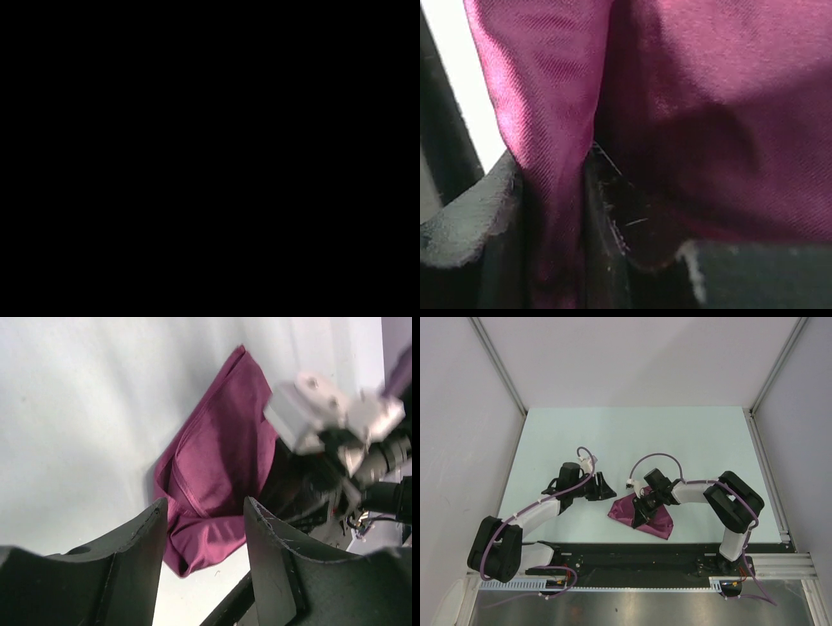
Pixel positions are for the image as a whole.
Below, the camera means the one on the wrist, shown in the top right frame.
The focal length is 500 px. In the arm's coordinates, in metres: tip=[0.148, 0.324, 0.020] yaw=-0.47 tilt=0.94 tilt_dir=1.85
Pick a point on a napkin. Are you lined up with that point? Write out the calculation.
Napkin: pixel (782, 1)
Spot straight below the gripper: (576, 134)
Offset right in the image ≈ 0.059 m
Offset up in the image ≈ 0.045 m
Image right, in the arm's axes = (cos(yaw), sin(yaw)) = (cos(-0.47), sin(-0.47)) = (0.892, -0.453)
Image up, in the arm's axes = (-sin(yaw), cos(yaw)) = (0.453, 0.892)
Move = offset right × image right + offset up × image up = 0.059 × (0.892, -0.453) + 0.045 × (0.453, 0.892) = (0.073, 0.013) m
Target = tip + move = (0.148, 0.324) + (0.073, 0.013) = (0.221, 0.337) m
Length of the move = √(0.073² + 0.013²) = 0.074 m
Lined up (within 0.02 m)? 0.074 ≥ 0.02, so no
